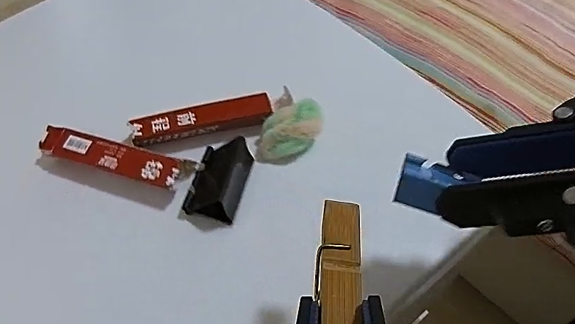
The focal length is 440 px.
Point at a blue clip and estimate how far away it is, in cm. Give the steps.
Location: (417, 183)
Endpoints: (427, 212), (443, 165)
Apparent size = √((443 - 427)² + (212 - 165)²) = 50 px
True size ≈ 1.9 cm
Distance = focal length × true size / apparent size = 440 × 1.9 / 50 = 16.7 cm
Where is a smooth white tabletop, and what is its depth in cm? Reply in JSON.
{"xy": [50, 280], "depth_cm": 16.7}
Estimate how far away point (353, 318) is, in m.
0.118
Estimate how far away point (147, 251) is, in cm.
18.4
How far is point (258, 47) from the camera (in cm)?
28.2
